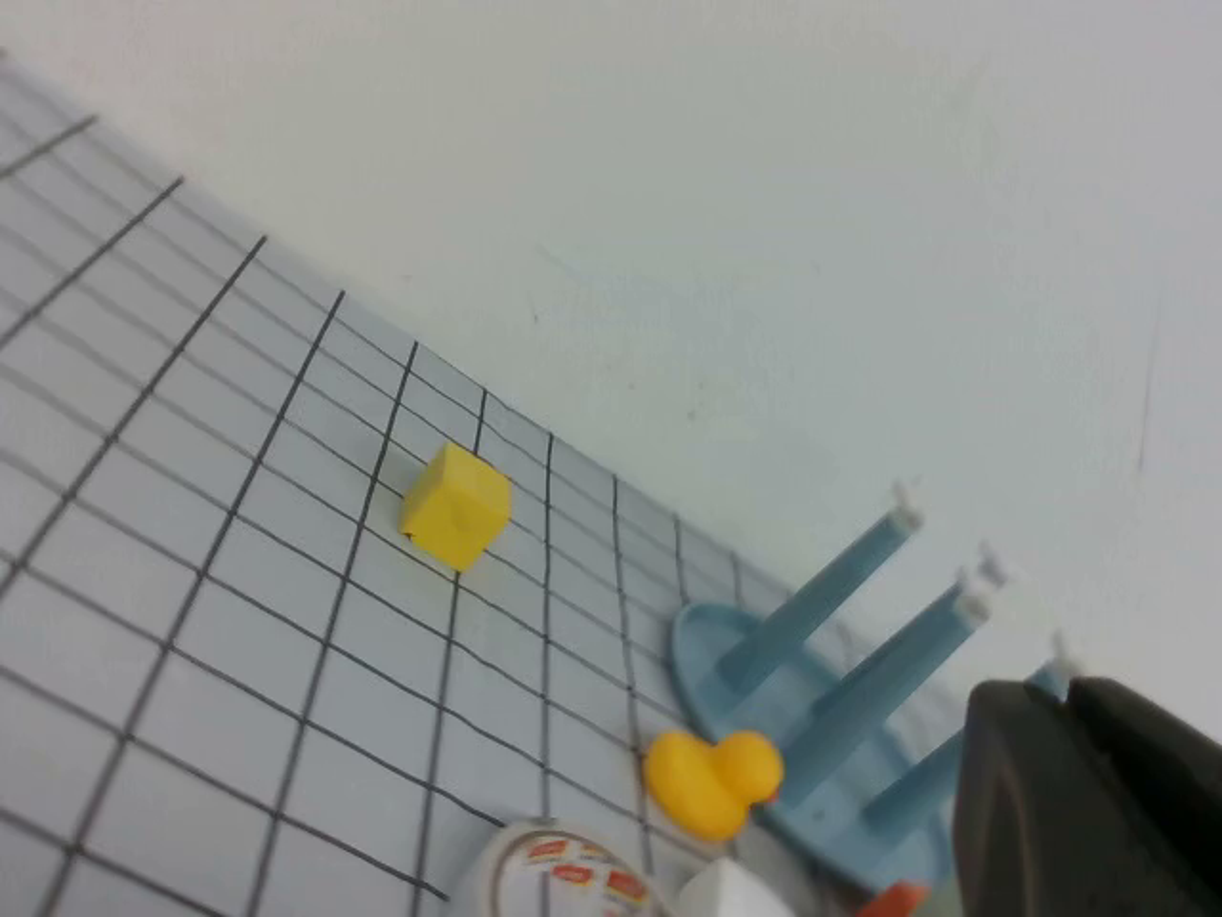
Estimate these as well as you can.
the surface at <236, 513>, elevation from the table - 0.0 cm
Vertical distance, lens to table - 25.8 cm
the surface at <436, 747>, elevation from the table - 0.0 cm
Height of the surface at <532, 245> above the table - 8.4 cm
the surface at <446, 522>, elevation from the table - 1.9 cm
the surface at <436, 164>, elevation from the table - 8.9 cm
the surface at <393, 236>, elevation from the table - 4.1 cm
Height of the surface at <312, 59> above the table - 9.5 cm
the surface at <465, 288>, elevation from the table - 4.0 cm
